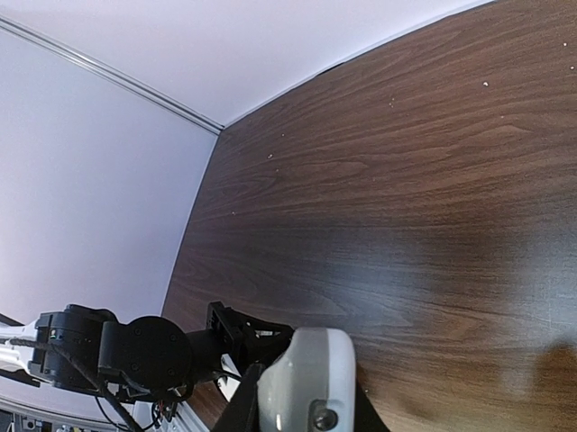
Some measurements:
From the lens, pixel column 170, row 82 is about 0.774 meters away.
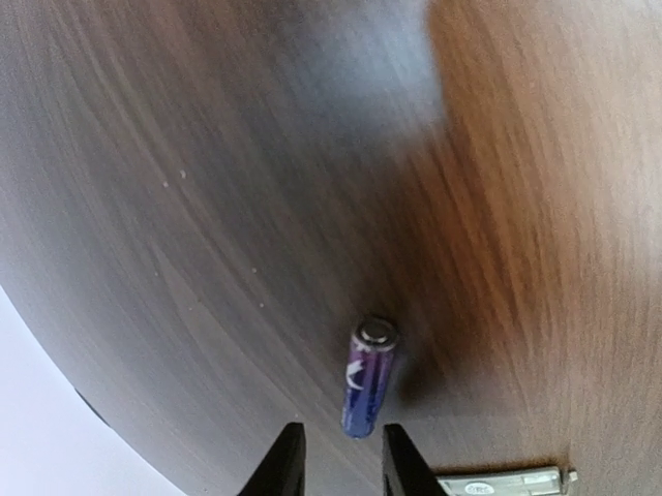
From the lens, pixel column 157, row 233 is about 0.094 meters away.
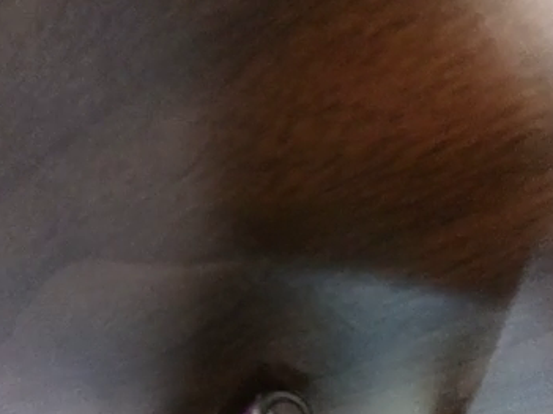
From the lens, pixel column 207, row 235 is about 0.061 meters away.
